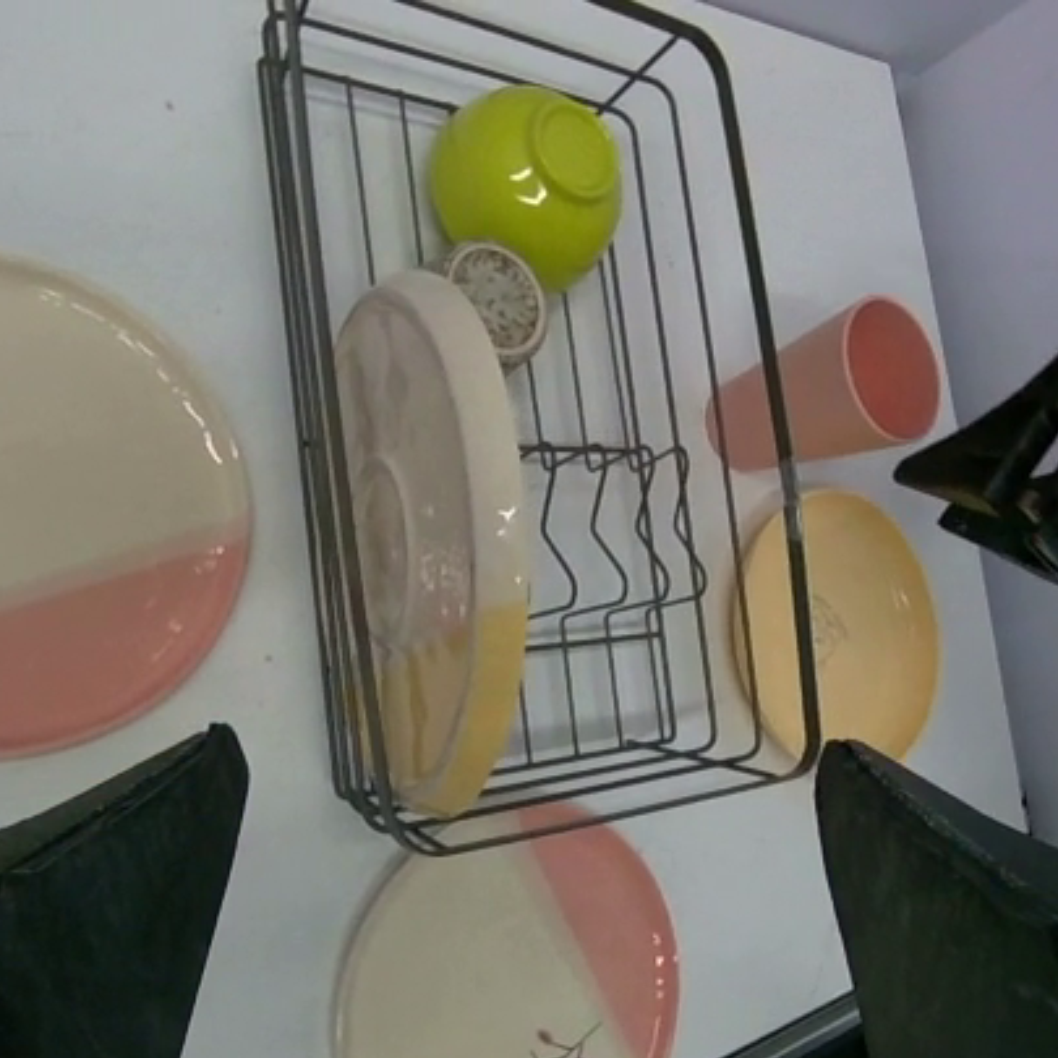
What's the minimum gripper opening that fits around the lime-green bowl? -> About 103 mm.
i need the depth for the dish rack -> It's about 612 mm away.
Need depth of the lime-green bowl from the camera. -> 517 mm.
